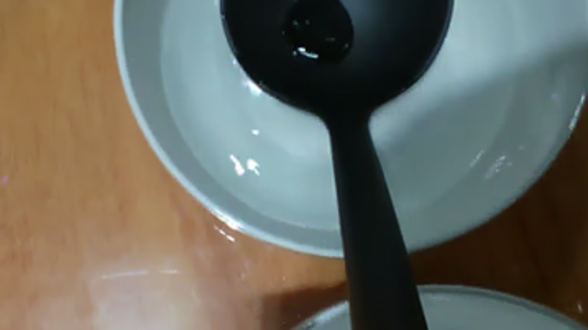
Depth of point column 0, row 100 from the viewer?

0.345 m

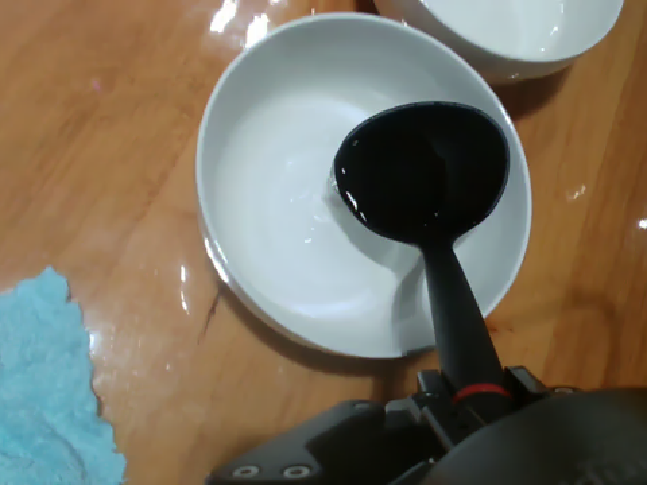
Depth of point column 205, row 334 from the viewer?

0.344 m

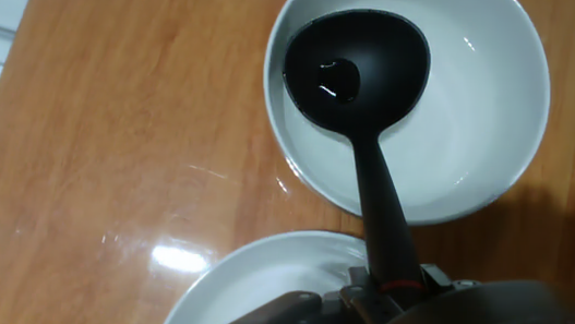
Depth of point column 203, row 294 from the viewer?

0.291 m

